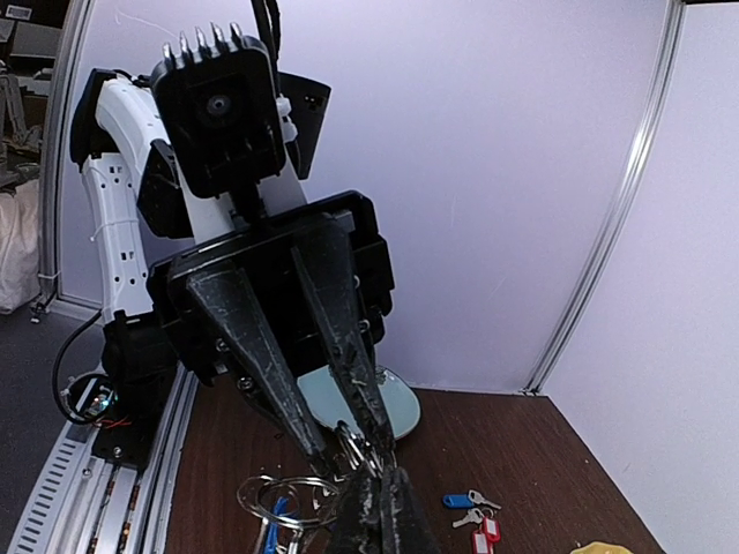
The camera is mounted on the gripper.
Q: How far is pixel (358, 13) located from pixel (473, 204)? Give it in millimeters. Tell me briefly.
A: Just about 366 mm.
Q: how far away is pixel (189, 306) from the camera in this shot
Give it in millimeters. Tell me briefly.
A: Maybe 136 mm.
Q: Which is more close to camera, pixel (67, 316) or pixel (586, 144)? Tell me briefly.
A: It looks like pixel (67, 316) is nearer.
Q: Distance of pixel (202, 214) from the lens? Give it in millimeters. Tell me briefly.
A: I'd say 158 mm.
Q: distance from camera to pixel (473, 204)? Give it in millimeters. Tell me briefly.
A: 650 mm or so.
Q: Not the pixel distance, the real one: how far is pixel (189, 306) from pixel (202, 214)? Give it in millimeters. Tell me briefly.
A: 45 mm
